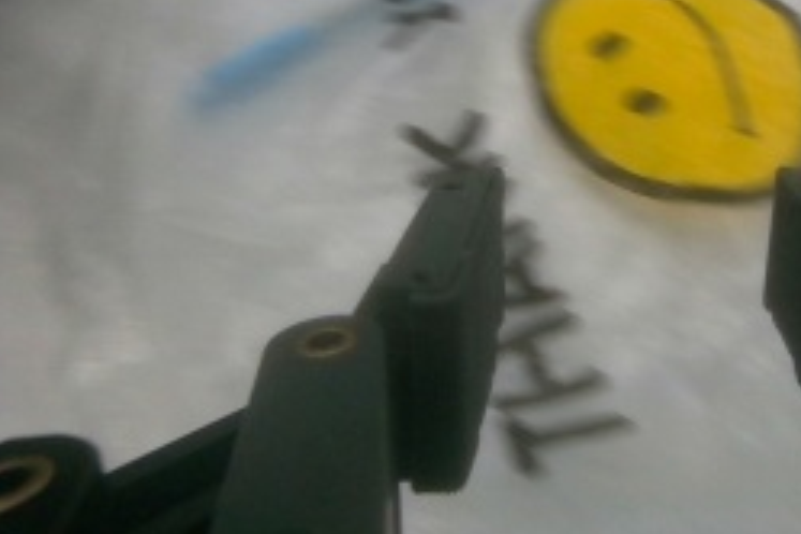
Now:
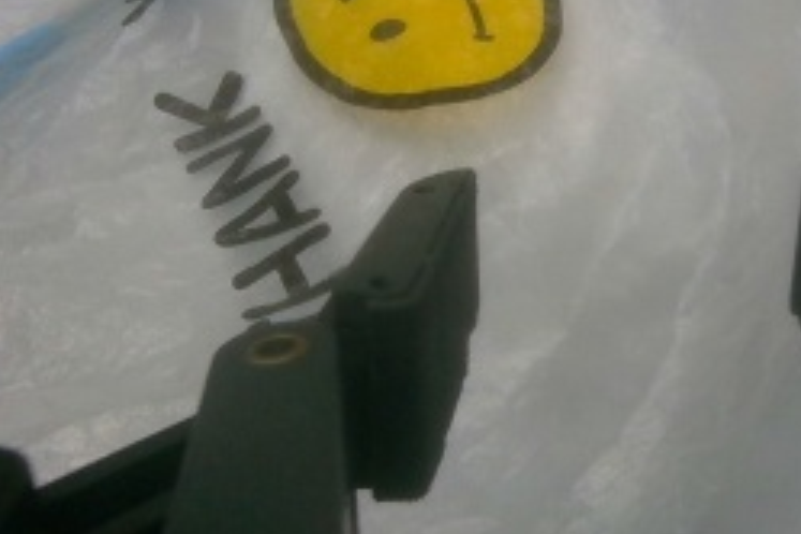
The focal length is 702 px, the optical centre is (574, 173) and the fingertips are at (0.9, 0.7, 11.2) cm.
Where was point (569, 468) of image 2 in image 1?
out of view
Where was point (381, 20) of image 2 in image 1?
[635, 89]
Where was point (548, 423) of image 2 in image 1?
out of view
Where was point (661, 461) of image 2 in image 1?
out of view
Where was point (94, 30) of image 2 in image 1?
[350, 45]
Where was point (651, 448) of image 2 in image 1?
out of view
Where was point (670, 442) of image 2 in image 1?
out of view
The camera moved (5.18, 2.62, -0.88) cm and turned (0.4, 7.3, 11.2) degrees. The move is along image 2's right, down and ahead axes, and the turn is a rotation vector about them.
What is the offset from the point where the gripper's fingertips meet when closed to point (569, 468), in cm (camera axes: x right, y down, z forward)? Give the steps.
In image 1: out of view, so can't triangulate
Depth by eye ≈ 16.3 cm
Right of the camera = (x - centre x) · depth / focal length = (569 - 574) · 16.3 / 702 = -0.1 cm
Down from the camera = (y - centre y) · depth / focal length = (468 - 173) · 16.3 / 702 = 6.8 cm
From the fingertips = (right, down, depth) - fingertips = (-0.1, 6.8, 16.3) - (0.9, 0.7, 11.2) = (-1.0, 6.1, 5.1) cm
Is that point where the fingertips would close? no
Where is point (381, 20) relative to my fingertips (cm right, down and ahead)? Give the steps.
In image 1: (635, 89)
Lens distortion: small
With the camera's turn undone = (635, 89) rotated by (-0.4, -7.3, -11.2) degrees = (529, 93)
Shift in x = 529 - 381 = 148 px
Pixels from centre = 529 - 574 = -45 px
Depth = (focal length · move right - pixels from centre · move ahead) / shift = (702 · 5.18 - (-45) · (-0.88)) / 148 = (3636.36 - 39.6) / 148 = 3596.76 / 148 = 24.3 cm
Right of the camera = (x - centre x) · depth / focal length = (381 - 574) · 24.3 / 702 = -6.7 cm
Down from the camera = (y - centre y) · depth / focal length = (20 - 173) · 24.3 / 702 = -5.3 cm
From the fingertips = (right, down, depth) - fingertips = (-6.7, -5.3, 24.3) - (0.9, 0.7, 11.2) = (-7.6, -6.0, 13.1) cm
Is that point where the fingertips would close? no
